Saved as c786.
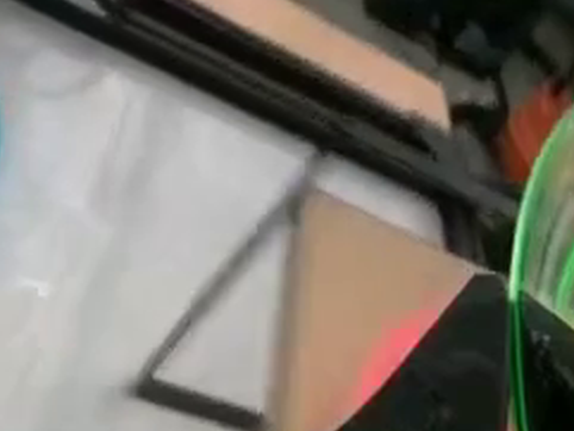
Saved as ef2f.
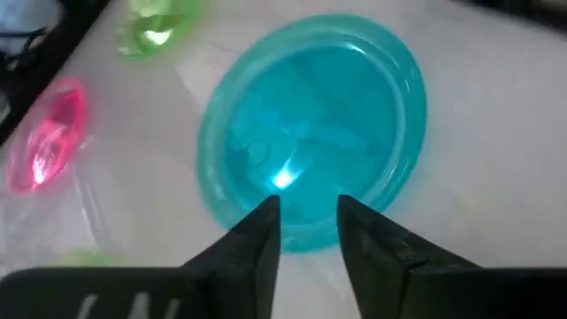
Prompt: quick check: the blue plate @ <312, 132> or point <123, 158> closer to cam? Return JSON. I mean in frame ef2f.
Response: {"answer": "blue plate @ <312, 132>"}

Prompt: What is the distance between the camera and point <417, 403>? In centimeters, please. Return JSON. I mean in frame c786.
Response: {"answer_cm": 6.9}

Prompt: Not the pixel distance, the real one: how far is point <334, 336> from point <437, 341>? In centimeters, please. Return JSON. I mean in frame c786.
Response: {"answer_cm": 15.3}

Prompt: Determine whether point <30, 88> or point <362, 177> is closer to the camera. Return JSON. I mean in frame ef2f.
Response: {"answer": "point <362, 177>"}

